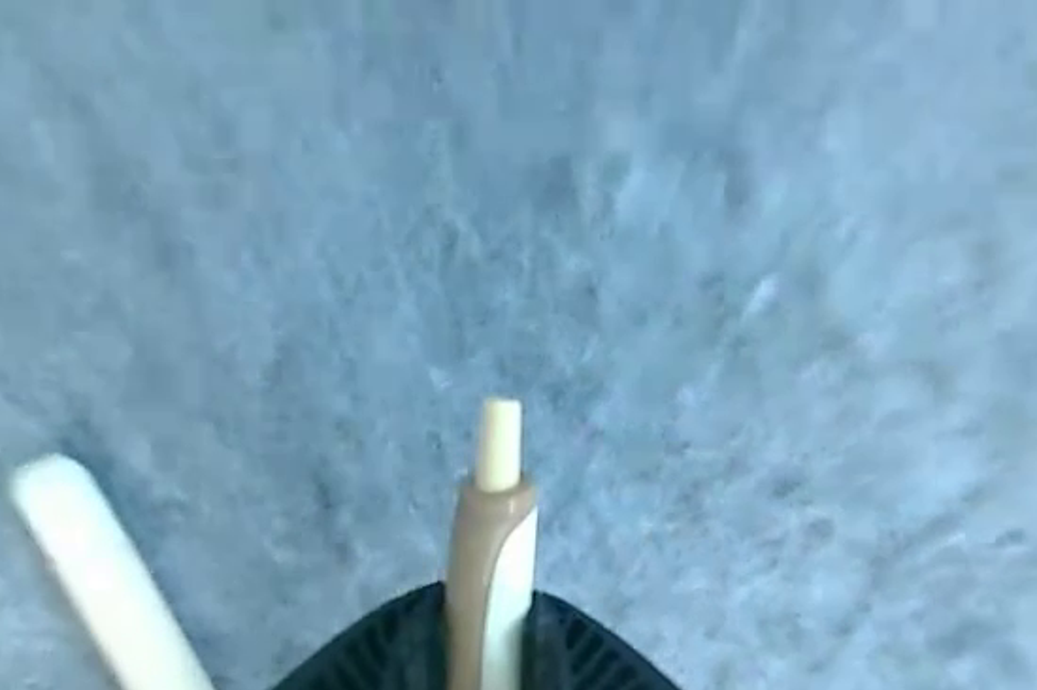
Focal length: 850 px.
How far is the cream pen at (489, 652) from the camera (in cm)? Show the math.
True span ≈ 1.0 cm
Endpoints: (448, 650), (519, 654)
Span in pixels = √((519 − 448)² + (654 − 650)²) = 71 px
Distance = focal length × true span / span in pixels = 850 × 1.0 / 71 = 12.0 cm
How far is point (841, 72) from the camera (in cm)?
13.6
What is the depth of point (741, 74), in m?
0.14
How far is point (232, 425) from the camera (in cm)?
14.8
